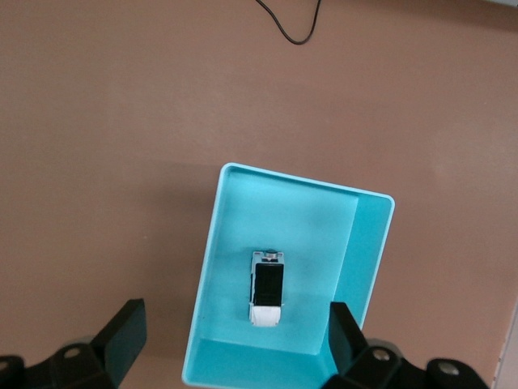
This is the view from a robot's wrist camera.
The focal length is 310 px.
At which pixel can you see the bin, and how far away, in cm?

(311, 236), 53.0 centimeters

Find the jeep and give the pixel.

(267, 288)

